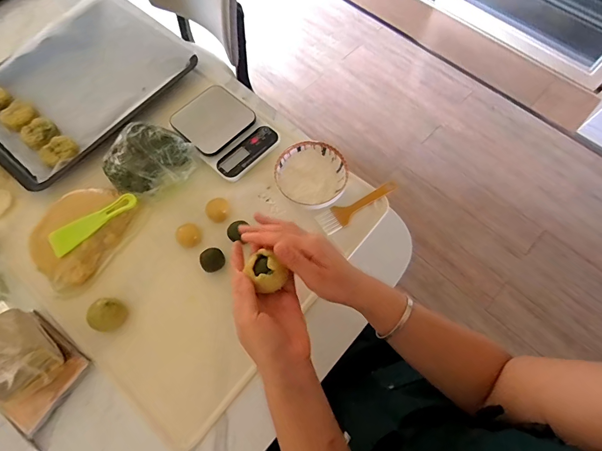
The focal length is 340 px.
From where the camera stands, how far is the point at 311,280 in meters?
0.37

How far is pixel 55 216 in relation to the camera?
0.54 m

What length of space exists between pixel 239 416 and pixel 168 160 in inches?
16.14

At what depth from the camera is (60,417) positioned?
0.46 m

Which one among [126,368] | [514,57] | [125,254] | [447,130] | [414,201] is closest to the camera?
[126,368]

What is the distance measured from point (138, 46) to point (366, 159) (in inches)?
40.59

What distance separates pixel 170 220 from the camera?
0.57m

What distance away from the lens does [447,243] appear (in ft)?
4.37

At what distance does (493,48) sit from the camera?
1797 millimetres

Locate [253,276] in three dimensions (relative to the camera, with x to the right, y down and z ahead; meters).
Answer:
(-0.052, 0.056, 0.373)

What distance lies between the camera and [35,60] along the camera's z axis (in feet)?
2.24

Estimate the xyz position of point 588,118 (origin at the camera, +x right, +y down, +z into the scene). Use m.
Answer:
(1.206, -0.450, 1.433)

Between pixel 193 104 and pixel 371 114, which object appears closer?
pixel 193 104

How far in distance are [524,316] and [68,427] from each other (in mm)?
1348

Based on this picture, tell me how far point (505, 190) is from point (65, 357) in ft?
5.03

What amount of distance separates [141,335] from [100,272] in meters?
0.12

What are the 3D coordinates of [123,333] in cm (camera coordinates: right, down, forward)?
(-26.1, 15.8, 50.1)

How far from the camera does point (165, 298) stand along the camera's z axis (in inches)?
20.67

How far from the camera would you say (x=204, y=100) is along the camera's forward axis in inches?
24.59

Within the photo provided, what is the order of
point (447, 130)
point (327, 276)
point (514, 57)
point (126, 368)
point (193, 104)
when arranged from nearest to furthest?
point (327, 276) < point (126, 368) < point (193, 104) < point (447, 130) < point (514, 57)

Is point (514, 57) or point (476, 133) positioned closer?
point (476, 133)

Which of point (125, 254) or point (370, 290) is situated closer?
point (370, 290)

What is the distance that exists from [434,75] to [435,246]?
0.88 m
